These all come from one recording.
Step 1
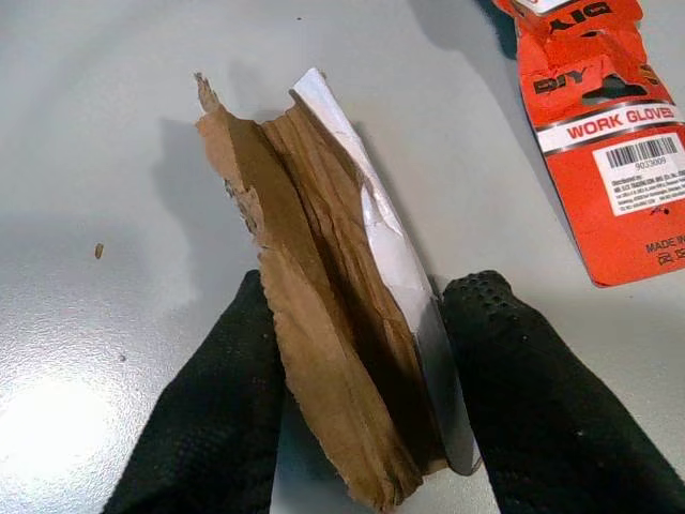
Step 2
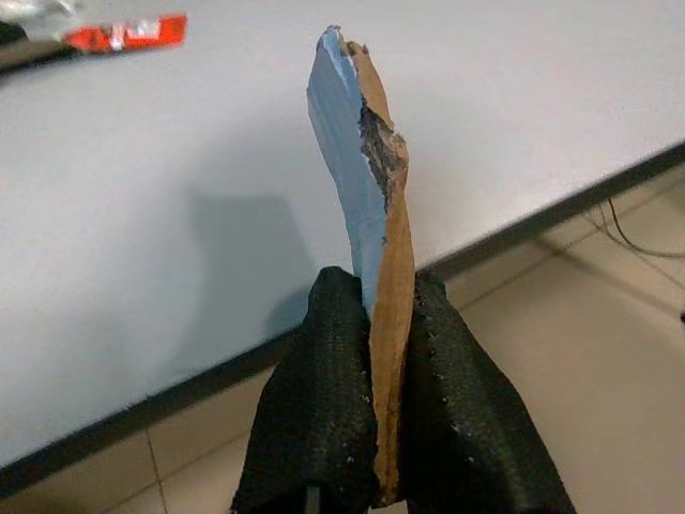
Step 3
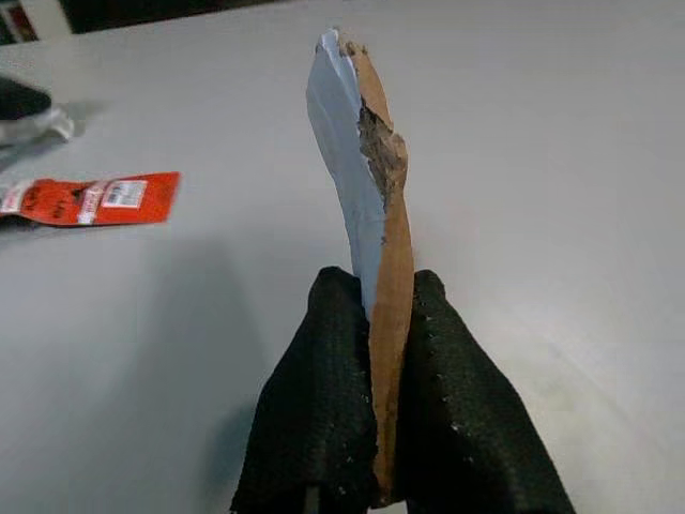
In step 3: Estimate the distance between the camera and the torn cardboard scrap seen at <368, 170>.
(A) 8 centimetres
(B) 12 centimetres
(A)
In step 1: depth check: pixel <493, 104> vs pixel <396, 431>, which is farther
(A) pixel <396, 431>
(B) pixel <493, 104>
(B)
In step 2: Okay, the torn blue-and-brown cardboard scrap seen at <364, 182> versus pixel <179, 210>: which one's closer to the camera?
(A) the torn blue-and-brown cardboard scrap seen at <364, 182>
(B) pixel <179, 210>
(A)
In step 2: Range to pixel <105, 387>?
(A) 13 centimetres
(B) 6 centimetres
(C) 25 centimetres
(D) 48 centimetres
(A)
